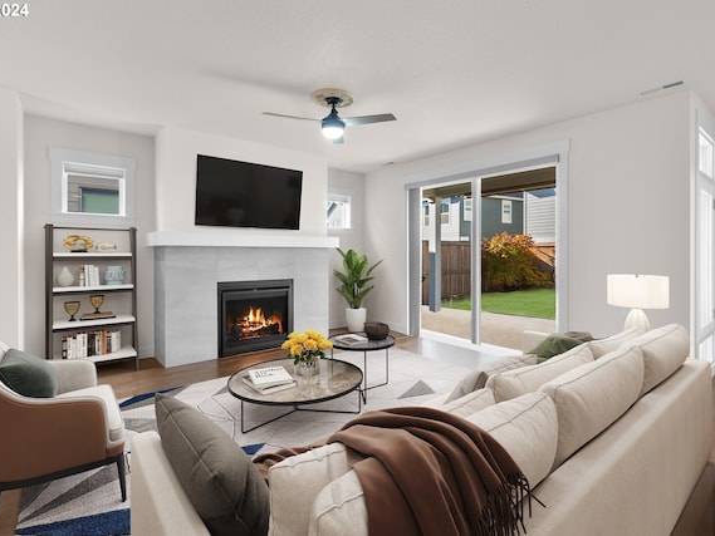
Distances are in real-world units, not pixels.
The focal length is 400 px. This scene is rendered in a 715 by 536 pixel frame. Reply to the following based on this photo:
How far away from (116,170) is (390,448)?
5208 millimetres

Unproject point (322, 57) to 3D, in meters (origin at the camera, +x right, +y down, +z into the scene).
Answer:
(-0.25, -1.56, 2.95)

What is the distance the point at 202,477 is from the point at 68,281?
4367 mm

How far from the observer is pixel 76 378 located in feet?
8.73

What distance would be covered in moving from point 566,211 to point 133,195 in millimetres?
5050

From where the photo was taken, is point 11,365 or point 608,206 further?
point 608,206

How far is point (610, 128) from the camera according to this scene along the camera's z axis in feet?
12.9

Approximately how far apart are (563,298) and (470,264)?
1.39 meters

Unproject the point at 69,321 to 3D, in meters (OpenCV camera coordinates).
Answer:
(-3.06, 0.58, 4.38)

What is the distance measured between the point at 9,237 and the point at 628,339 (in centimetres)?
490

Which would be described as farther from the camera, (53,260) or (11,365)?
(53,260)

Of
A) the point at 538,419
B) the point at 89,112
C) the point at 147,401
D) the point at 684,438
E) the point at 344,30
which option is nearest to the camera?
the point at 538,419

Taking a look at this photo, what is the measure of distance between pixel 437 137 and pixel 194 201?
3.07 meters

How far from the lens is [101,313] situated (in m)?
4.63

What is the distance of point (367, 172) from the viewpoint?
23.2 ft

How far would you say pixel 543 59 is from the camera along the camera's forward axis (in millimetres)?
2940

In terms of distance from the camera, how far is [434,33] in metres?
2.63

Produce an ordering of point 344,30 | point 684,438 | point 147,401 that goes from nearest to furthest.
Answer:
point 684,438
point 344,30
point 147,401

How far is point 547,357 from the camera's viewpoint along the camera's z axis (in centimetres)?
206

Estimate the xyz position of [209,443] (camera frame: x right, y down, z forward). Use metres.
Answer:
(-0.40, 0.48, 1.10)

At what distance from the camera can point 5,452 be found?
6.15 feet

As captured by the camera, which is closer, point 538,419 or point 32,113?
point 538,419

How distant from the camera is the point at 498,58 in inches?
116
